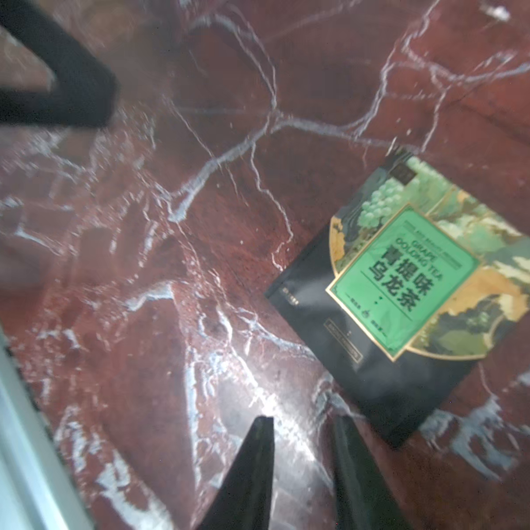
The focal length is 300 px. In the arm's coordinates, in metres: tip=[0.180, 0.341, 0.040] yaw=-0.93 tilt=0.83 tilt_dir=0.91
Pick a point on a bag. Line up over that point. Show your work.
Bag: at (418, 278)
Spot straight below the gripper: (321, 417)
Error right in the picture ≈ 0.042 m
Error up in the picture ≈ 0.051 m
Picture right, in the arm's axes = (cos(yaw), sin(yaw)) = (cos(-0.93), sin(-0.93)) = (0.598, -0.802)
Picture up, in the arm's axes = (-sin(yaw), cos(yaw)) = (0.802, 0.598)
Move = error right * picture right + error up * picture up = 0.042 * (0.598, -0.802) + 0.051 * (0.802, 0.598) = (0.066, -0.003) m
Target = tip + move = (0.180, 0.341) + (0.066, -0.003) = (0.246, 0.338) m
Length of the move = sqrt(0.066^2 + (-0.003)^2) = 0.066 m
Already lined up (within 0.02 m)? 0.066 >= 0.02, so no
